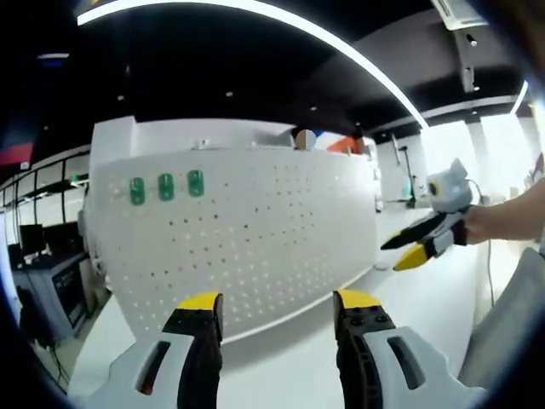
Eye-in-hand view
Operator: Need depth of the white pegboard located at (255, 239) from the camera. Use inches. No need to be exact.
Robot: 13 in
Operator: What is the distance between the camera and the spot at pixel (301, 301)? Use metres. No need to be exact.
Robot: 0.38 m
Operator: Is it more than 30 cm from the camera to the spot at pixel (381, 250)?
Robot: yes
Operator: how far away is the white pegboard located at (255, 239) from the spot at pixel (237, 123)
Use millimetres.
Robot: 2922 mm
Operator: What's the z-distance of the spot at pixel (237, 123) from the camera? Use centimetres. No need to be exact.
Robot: 277 cm
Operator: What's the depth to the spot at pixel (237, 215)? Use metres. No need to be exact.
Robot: 0.31 m
